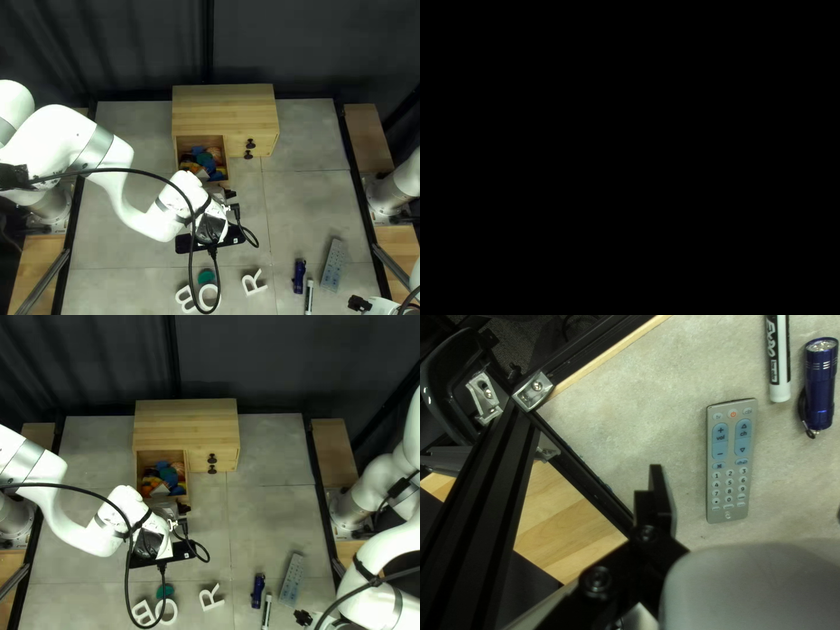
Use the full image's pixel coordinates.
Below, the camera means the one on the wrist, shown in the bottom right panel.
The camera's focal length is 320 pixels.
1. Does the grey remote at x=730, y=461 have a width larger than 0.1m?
no
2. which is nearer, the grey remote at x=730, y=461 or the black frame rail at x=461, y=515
the black frame rail
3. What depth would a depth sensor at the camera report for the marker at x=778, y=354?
approx. 0.278m
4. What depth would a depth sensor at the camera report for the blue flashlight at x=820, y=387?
approx. 0.297m
